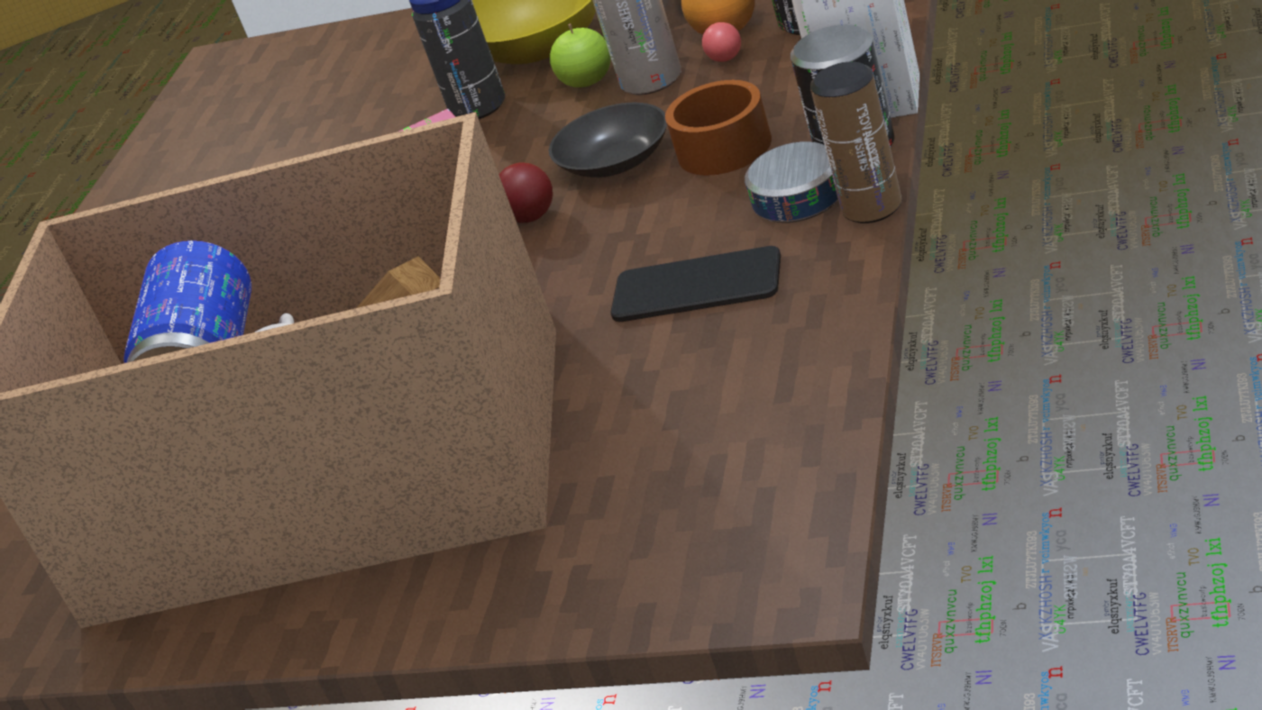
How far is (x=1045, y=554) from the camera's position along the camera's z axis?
7.913 feet

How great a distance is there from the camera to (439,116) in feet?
5.355

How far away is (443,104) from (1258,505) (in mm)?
1133

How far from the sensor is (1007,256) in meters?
2.951

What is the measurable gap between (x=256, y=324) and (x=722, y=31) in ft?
1.952

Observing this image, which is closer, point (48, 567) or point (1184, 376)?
point (48, 567)

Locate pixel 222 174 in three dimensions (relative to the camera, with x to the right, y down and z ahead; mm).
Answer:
(-444, -196, 2069)

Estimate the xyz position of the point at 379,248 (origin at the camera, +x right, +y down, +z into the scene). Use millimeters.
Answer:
(-209, -89, 1582)

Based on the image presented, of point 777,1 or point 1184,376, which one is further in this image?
point 1184,376

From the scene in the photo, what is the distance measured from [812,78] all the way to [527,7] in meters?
0.570

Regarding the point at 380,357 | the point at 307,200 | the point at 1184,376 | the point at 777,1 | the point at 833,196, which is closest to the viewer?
the point at 380,357

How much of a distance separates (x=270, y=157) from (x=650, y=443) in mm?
772

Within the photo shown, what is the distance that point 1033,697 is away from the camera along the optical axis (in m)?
2.230

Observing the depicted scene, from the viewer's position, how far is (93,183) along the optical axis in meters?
4.088

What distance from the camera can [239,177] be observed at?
1.542 m

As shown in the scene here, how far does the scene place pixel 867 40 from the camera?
5.491 feet

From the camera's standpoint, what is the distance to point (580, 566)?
138.4 centimetres

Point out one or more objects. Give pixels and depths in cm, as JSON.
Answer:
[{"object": "can", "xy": [856, 141], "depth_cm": 158.9}]
